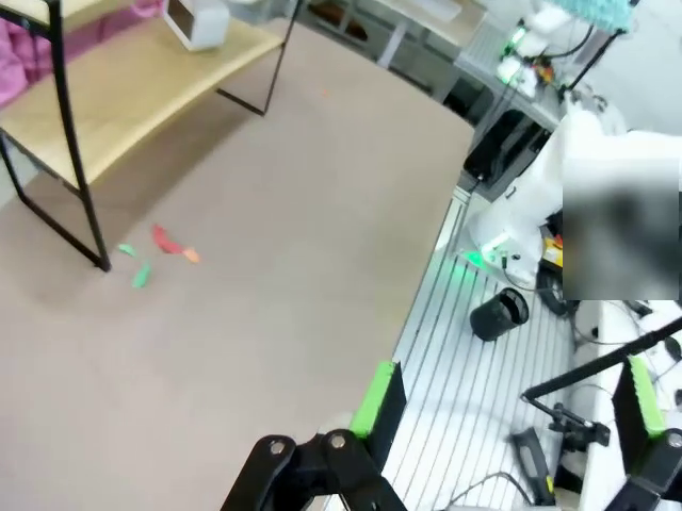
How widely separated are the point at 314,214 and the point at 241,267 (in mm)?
141

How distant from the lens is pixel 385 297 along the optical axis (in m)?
0.581

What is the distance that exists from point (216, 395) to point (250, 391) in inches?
1.73

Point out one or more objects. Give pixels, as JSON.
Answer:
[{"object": "shelf", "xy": [129, 86]}]

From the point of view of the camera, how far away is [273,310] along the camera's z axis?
512mm

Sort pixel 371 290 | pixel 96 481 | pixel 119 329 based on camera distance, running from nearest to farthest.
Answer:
pixel 96 481
pixel 119 329
pixel 371 290

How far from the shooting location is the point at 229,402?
432 mm

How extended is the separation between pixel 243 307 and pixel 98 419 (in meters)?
0.237

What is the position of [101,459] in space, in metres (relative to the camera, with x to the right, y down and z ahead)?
(-0.256, 0.191, 0.310)

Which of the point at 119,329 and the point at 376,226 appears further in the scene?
the point at 376,226

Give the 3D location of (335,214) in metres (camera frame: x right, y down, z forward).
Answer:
(-0.021, -0.092, 0.576)

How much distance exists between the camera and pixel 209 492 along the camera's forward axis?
0.359m

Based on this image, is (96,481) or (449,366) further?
(449,366)

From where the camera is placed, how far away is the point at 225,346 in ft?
1.523

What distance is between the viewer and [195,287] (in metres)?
0.476

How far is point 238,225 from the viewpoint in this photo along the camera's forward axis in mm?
531

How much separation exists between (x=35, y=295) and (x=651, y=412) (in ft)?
1.752

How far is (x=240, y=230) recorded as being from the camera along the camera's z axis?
1.738ft
